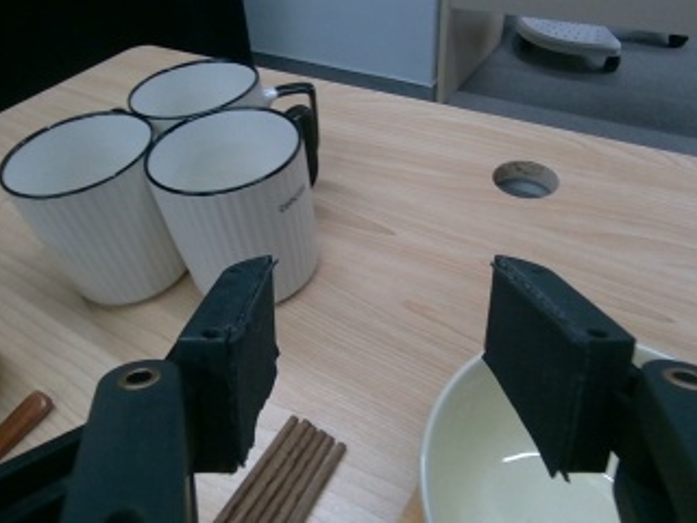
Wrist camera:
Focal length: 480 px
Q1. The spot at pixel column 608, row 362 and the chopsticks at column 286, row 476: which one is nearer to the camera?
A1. The spot at pixel column 608, row 362.

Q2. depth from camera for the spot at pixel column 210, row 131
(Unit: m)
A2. Roughly 0.287 meters.

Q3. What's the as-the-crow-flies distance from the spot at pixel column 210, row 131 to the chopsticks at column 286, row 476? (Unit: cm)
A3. Roughly 19.9 centimeters.

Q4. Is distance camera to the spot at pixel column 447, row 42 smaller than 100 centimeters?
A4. No.

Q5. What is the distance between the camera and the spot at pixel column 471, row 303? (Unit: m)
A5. Roughly 0.290 meters.

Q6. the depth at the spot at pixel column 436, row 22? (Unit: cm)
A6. Roughly 144.0 centimeters.

